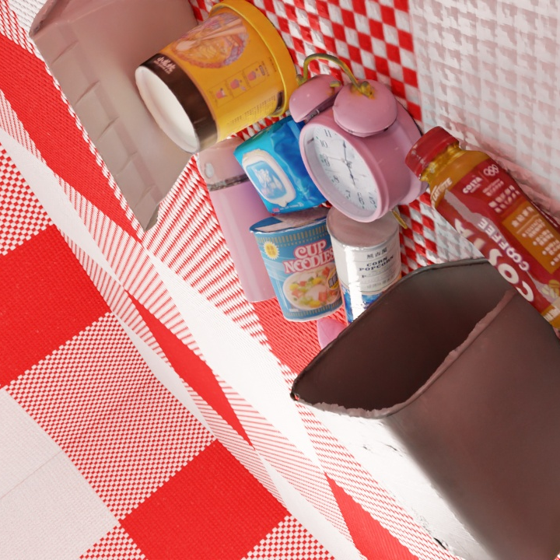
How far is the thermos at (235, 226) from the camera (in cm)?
88.6
